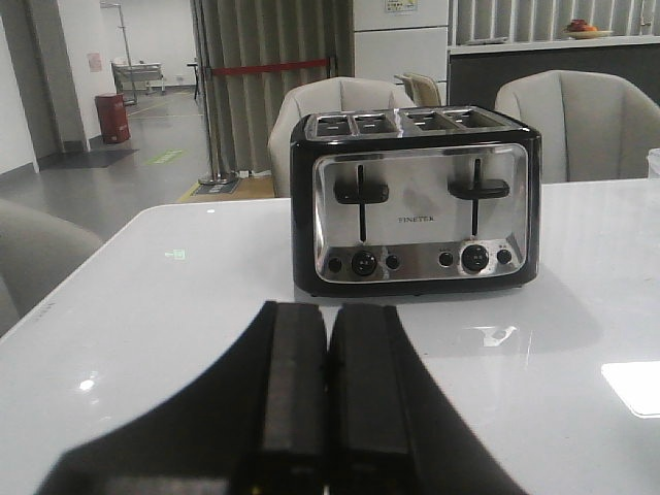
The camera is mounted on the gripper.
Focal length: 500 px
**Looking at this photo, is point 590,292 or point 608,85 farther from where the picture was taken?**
point 608,85

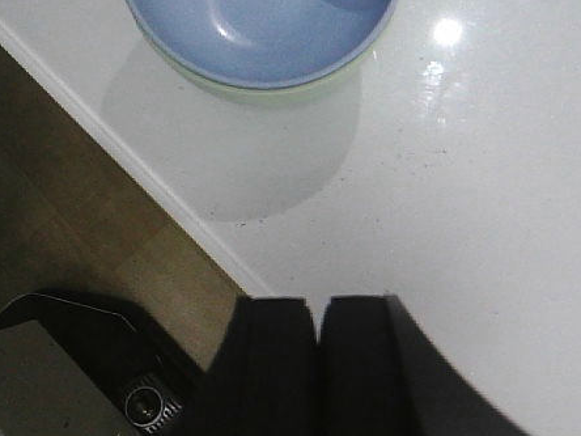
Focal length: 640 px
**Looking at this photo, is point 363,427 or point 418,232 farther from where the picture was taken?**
point 418,232

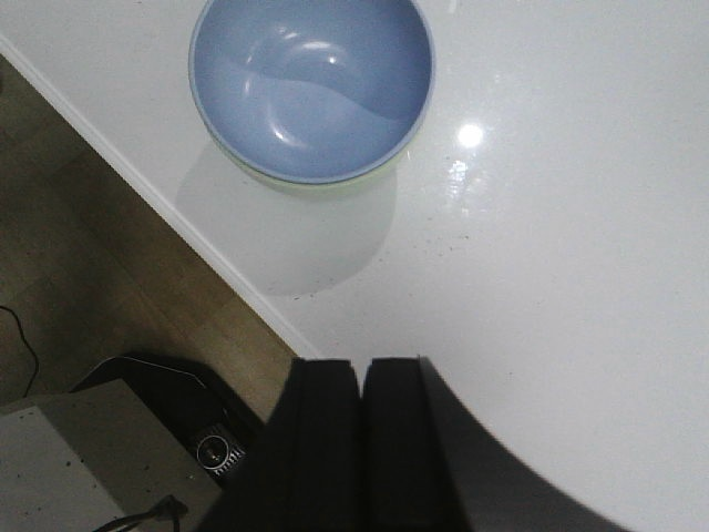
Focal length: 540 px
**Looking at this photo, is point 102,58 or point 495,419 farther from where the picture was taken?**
point 102,58

